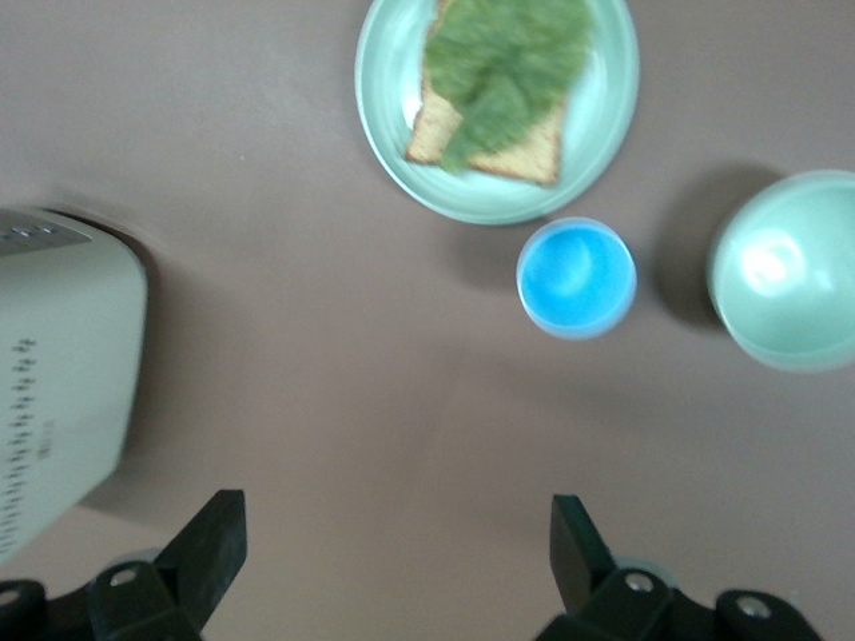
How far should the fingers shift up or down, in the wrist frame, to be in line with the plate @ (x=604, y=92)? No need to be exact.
up by 0.21 m
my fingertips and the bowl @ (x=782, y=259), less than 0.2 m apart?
nope
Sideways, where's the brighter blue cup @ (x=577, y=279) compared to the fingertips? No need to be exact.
right by 0.13 m
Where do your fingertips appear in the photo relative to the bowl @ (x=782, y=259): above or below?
below
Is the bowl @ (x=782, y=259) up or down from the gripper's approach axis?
up
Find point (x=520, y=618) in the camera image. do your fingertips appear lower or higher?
higher
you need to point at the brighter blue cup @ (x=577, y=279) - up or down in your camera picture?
up
